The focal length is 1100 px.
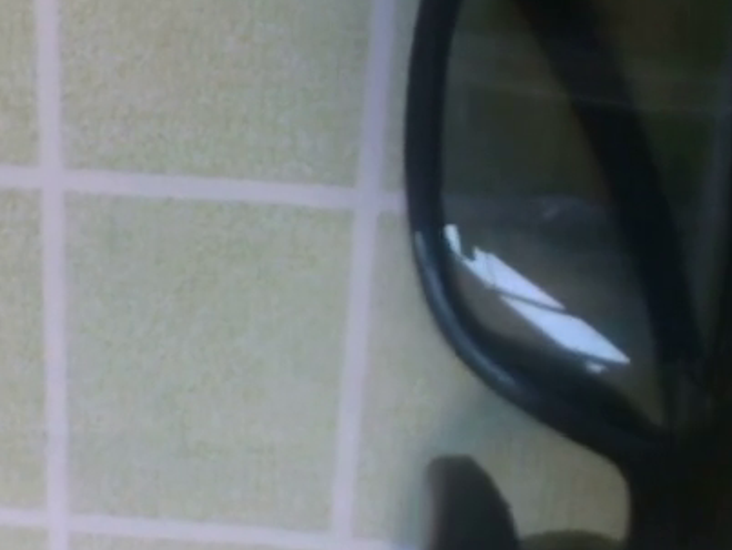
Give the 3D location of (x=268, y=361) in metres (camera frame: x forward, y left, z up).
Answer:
(0.148, 0.013, -0.012)

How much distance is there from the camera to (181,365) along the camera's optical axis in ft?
0.48

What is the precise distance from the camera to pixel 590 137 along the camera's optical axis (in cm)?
13.1

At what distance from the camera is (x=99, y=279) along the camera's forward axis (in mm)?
144

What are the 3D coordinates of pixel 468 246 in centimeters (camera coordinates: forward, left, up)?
(13.6, -1.2, 0.3)

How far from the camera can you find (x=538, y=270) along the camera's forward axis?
13.5cm

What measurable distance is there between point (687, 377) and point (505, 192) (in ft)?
0.10

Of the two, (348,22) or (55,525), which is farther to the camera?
(55,525)

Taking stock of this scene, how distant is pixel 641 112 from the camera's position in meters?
0.13

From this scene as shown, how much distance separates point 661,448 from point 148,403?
6.7cm

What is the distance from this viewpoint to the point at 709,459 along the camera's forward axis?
0.14m

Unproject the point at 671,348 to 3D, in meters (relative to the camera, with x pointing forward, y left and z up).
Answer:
(0.135, -0.036, -0.009)

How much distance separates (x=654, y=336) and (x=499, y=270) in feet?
0.07

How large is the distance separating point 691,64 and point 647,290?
0.03 meters

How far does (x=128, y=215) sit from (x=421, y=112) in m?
0.04

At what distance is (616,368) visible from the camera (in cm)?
13.6

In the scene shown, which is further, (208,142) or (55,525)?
(55,525)

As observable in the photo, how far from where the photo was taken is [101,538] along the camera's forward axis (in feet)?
0.52

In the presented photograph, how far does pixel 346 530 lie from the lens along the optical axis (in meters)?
0.16

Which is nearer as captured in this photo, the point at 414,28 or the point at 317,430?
the point at 414,28
